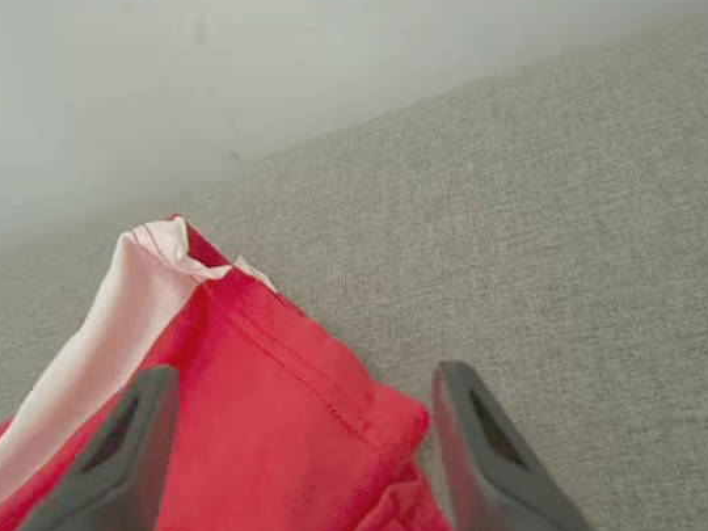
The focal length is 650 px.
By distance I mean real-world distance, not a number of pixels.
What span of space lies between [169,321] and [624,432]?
0.137 m

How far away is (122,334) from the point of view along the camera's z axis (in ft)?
0.650

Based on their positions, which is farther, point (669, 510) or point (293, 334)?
point (293, 334)

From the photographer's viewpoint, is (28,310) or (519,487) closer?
(519,487)

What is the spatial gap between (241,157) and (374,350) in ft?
1.059

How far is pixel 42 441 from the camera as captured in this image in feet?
0.611

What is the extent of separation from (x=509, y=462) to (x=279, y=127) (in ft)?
1.372

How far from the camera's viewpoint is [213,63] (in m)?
0.434

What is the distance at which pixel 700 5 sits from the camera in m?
0.413

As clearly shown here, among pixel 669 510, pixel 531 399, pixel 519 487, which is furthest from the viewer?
pixel 531 399

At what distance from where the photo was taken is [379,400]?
0.569ft

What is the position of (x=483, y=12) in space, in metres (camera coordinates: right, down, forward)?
(0.079, -0.156, 0.415)

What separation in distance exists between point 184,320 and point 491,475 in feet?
0.482

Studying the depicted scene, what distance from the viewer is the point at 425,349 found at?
0.196 meters

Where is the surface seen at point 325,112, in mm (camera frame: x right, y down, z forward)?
(-21, -108, 464)

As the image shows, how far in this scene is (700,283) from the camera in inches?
7.10

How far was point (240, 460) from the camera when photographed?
0.568ft

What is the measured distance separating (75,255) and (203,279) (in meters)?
0.136

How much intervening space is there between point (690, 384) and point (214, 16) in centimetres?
35.4

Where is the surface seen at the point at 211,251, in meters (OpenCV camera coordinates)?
(-0.048, -0.005, 0.214)

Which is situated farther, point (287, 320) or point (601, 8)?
point (601, 8)

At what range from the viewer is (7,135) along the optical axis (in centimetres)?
47.0

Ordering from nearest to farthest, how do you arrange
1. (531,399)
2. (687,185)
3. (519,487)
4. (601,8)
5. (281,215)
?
(519,487)
(531,399)
(687,185)
(281,215)
(601,8)
